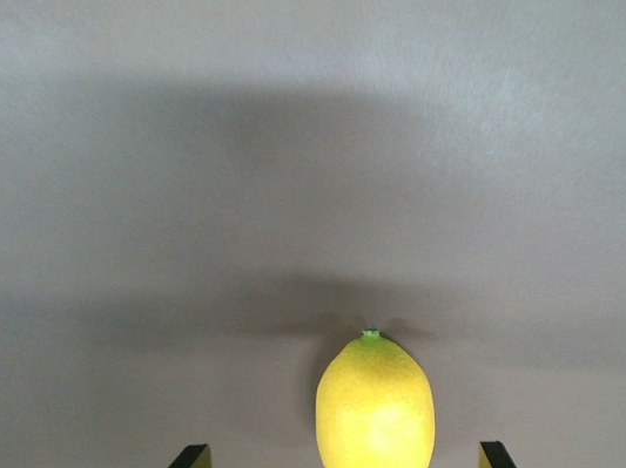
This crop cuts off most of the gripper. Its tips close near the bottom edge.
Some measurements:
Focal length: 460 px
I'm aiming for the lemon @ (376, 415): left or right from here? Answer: right
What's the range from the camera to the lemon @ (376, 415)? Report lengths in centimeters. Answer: 20.1 centimeters
